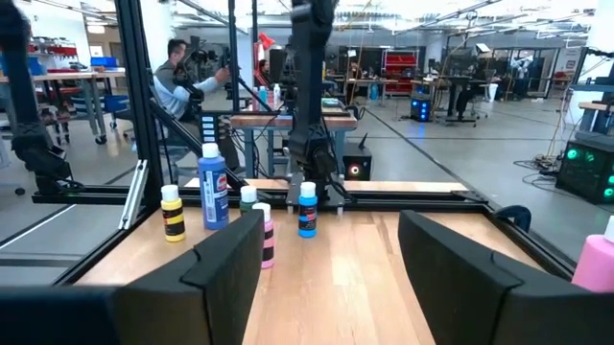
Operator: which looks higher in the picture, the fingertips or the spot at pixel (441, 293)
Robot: the fingertips
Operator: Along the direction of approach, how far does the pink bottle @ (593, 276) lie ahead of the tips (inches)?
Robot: about 5.9in
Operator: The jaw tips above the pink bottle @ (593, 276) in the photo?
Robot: yes
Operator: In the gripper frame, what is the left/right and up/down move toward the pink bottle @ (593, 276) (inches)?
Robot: 10.6in right / 5.8in down
